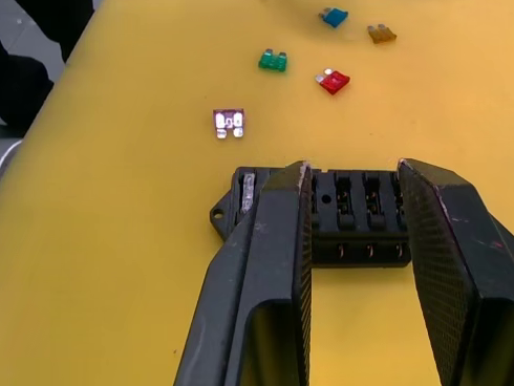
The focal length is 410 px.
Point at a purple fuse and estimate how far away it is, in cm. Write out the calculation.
Position in the image: (227, 119)
Edges: (214, 124), (243, 124)
Span in pixels = 243 - 214 = 29 px
Actual span ~ 1.7 cm
Depth = focal length * actual span / span in pixels = 410 * 1.7 / 29 = 24.0 cm
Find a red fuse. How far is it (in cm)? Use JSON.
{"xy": [332, 81], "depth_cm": 27.1}
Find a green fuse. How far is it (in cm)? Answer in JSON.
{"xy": [271, 61], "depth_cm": 27.2}
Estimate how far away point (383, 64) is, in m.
0.291
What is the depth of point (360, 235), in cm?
18.8
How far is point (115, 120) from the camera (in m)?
0.232
